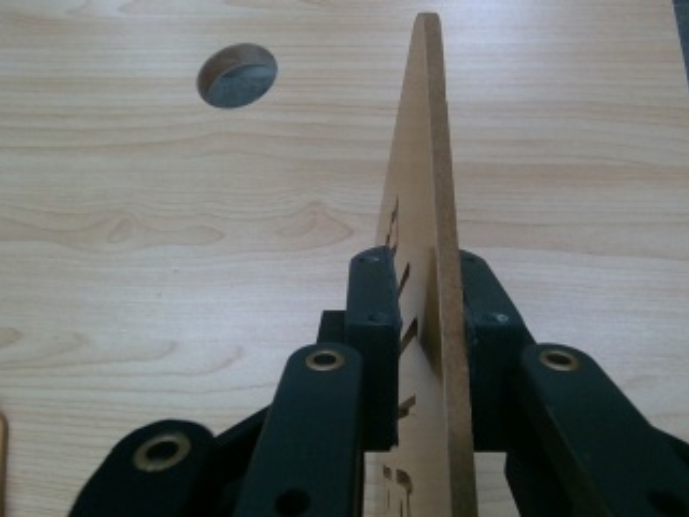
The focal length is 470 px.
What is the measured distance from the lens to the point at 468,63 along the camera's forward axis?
25.7 cm

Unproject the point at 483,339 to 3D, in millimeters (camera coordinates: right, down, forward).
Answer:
(23, 13, 75)

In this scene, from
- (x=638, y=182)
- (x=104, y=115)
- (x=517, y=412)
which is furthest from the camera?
(x=104, y=115)

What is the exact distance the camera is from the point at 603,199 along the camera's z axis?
0.215m

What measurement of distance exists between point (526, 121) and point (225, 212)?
0.164 m

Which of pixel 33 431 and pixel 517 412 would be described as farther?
pixel 33 431

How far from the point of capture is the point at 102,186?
270 mm

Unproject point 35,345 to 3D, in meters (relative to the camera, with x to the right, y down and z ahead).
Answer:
(-0.152, 0.043, 0.240)

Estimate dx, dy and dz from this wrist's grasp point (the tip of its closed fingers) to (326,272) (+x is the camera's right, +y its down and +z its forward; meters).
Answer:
(-0.025, 0.000, 0.115)

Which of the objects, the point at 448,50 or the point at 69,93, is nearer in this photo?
the point at 448,50

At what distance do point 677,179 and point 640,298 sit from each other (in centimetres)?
6.4

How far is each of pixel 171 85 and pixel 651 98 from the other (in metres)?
0.271

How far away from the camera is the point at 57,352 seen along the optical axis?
0.776ft

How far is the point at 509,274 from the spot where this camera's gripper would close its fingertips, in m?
0.115

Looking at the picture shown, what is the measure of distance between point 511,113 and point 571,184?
0.166 feet

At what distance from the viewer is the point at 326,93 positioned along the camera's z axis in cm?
26.7

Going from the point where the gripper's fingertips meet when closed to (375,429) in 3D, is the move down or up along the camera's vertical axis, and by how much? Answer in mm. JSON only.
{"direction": "down", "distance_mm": 23}

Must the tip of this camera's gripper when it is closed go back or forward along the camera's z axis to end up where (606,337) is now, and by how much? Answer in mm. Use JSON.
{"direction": "forward", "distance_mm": 81}

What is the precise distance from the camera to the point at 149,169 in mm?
268

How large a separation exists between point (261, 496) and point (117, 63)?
0.324m

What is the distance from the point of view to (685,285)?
0.638 feet

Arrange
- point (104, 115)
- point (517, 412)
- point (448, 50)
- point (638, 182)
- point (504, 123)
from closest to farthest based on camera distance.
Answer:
point (517, 412), point (638, 182), point (504, 123), point (448, 50), point (104, 115)

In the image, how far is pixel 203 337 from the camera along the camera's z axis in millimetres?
226

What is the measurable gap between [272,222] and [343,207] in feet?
0.122

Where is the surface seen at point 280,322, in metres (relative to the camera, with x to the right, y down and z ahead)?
(-0.029, 0.030, 0.221)

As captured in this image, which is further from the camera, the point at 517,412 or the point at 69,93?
the point at 69,93

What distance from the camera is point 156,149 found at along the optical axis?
0.273 metres
